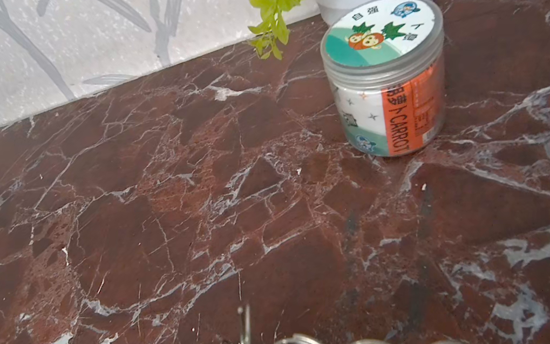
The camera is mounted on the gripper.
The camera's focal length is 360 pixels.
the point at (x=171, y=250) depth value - 330 mm
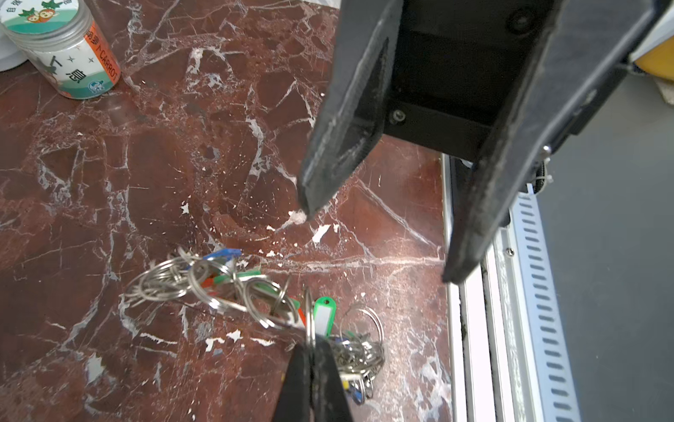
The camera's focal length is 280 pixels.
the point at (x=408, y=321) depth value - 319 mm
